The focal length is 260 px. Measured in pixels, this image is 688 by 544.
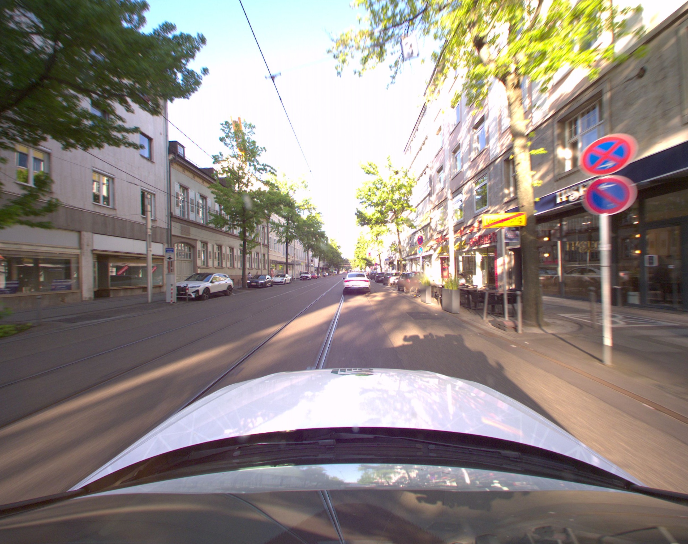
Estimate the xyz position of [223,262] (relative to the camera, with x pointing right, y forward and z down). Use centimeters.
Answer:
(-1414, 2901, -87)

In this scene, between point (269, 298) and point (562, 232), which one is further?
point (269, 298)

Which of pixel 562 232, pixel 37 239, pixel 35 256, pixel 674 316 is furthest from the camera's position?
pixel 35 256

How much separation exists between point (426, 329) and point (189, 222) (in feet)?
78.5

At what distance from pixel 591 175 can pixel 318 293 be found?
15.4 m

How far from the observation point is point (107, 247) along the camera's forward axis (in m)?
15.3

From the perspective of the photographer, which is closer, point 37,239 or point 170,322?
point 170,322

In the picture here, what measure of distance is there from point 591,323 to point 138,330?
1134cm

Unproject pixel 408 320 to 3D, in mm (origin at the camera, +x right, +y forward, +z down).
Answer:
(1857, 8031, 1526)

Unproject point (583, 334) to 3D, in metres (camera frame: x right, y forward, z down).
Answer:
(5.11, 5.60, 1.36)

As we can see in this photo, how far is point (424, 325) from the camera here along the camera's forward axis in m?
7.20

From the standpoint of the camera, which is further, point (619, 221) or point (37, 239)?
point (37, 239)

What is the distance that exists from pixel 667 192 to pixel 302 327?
1064 centimetres

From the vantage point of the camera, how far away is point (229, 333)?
6.43m

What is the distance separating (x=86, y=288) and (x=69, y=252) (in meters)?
2.02

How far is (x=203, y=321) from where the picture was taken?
820cm

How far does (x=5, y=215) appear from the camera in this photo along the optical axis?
24.0ft

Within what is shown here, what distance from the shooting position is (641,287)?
7.78 meters

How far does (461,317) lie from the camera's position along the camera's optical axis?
27.2 ft

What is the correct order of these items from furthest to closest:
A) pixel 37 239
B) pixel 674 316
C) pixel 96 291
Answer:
pixel 96 291 > pixel 37 239 > pixel 674 316

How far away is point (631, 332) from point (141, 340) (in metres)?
10.8

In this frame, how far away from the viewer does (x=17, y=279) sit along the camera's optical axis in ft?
36.8

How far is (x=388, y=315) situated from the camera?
8744mm
